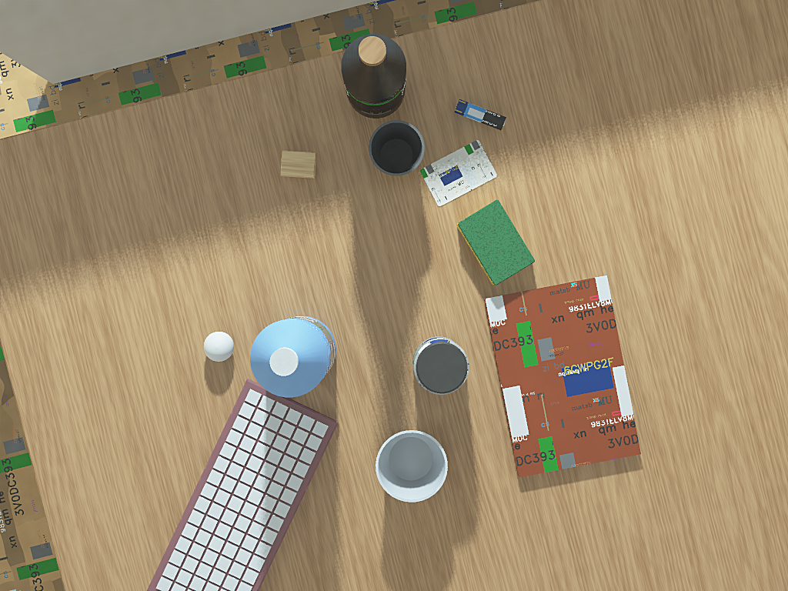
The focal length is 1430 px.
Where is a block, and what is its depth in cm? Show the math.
Location: (298, 164)
Edges: (281, 163), (314, 165)
Apparent span = √((314 - 281)² + (165 - 163)²) = 33 px
Physical span ≈ 4.3 cm
Distance from the camera = focal length × physical span / apparent span = 1430 × 4.3 / 33 = 186.3 cm
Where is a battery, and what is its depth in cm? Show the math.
Location: (480, 115)
Edges: (456, 105), (504, 124)
Apparent span = √((504 - 456)² + (124 - 105)²) = 52 px
Physical span ≈ 6.6 cm
Distance from the camera = focal length × physical span / apparent span = 1430 × 6.6 / 52 = 181.5 cm
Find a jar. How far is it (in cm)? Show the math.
Location: (440, 365)
Edges: (419, 345), (460, 386)
Apparent span = √((460 - 419)² + (386 - 345)²) = 58 px
Physical span ≈ 7.2 cm
Distance from the camera = focal length × physical span / apparent span = 1430 × 7.2 / 58 = 177.5 cm
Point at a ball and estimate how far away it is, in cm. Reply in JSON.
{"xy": [218, 346], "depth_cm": 181.2}
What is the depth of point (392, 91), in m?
1.660
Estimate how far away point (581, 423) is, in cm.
183.7
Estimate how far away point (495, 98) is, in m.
1.849
